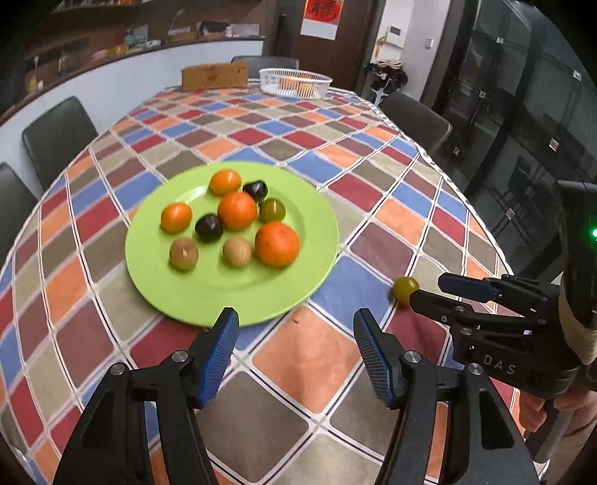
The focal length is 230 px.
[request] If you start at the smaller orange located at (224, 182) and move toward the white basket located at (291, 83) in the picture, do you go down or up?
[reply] up
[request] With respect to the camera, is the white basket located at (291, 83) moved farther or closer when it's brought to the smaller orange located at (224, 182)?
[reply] closer
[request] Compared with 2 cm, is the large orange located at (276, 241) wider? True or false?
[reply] true
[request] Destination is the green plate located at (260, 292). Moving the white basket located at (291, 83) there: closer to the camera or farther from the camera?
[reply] closer
